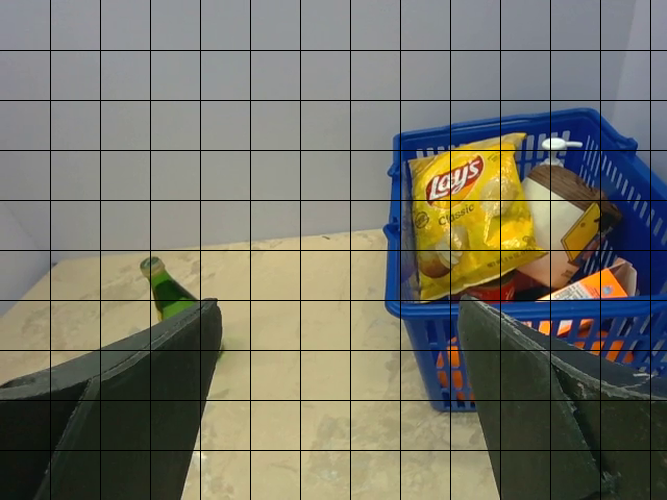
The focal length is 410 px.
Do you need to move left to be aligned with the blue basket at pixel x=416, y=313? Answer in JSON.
{"answer": false}
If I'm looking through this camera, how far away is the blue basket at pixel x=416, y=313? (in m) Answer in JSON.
{"answer_m": 0.340}
